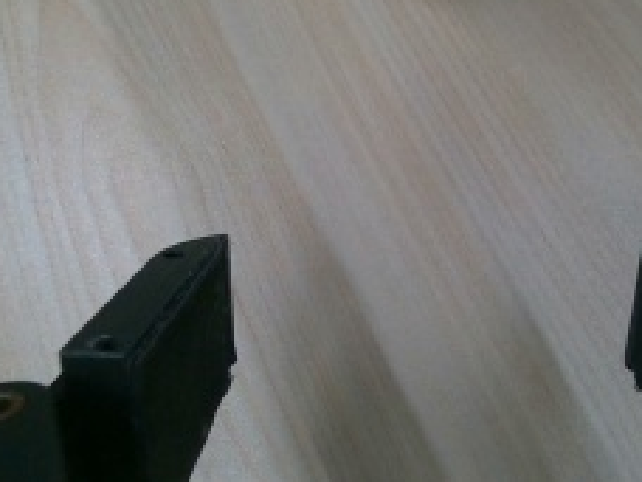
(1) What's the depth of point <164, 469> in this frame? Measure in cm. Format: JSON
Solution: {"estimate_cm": 7.4}
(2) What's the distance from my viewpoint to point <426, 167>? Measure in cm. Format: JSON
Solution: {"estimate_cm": 14.0}
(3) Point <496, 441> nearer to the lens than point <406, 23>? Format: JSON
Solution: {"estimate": true}
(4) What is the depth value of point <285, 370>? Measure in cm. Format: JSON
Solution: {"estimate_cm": 13.2}
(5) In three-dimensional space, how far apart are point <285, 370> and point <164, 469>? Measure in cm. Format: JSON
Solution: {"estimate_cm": 5.9}
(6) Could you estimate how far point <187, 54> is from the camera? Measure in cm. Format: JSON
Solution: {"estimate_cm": 15.5}
